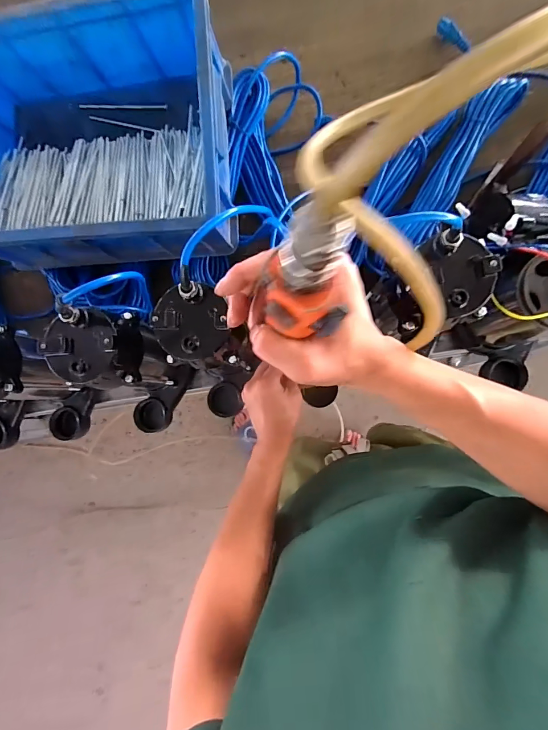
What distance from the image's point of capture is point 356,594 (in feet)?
0.95

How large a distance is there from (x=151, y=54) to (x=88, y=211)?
24.0cm

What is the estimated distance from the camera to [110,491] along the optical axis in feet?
4.77

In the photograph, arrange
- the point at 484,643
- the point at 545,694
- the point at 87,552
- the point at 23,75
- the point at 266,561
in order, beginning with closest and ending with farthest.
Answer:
1. the point at 545,694
2. the point at 484,643
3. the point at 266,561
4. the point at 23,75
5. the point at 87,552

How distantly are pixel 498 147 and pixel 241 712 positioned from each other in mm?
880

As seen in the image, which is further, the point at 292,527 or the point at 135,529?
the point at 135,529

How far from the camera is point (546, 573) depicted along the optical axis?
0.810 feet

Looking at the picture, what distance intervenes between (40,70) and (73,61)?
0.203 feet

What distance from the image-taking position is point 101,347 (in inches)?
15.67

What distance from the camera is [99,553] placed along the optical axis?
1.57 m

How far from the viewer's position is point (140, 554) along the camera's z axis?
1.65 m

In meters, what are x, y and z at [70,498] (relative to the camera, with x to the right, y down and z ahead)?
(-0.780, 0.515, 1.405)

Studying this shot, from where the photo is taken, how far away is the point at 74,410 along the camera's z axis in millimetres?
609

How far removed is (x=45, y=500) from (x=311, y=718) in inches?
58.18

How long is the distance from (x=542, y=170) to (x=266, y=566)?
67.1cm

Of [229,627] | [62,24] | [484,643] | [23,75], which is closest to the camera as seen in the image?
[484,643]

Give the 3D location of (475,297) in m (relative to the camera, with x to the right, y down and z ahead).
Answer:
(0.197, -0.065, 0.380)

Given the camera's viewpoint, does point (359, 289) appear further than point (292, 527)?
No

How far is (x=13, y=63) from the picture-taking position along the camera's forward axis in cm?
57.4

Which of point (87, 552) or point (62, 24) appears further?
point (87, 552)

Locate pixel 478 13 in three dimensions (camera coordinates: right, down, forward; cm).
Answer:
(35.0, -60.1, 67.3)

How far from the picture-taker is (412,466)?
15.99 inches

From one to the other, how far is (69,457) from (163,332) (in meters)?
1.21
